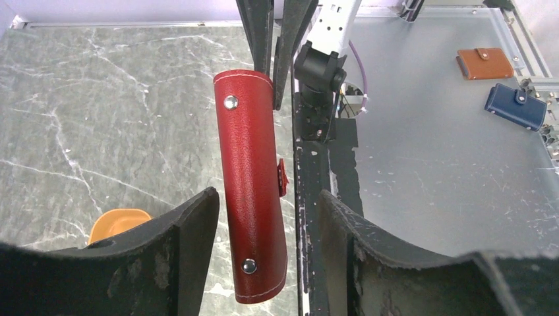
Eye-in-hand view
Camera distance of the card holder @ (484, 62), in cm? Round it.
Approx. 63cm.
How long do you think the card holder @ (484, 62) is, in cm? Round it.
Approx. 11cm.
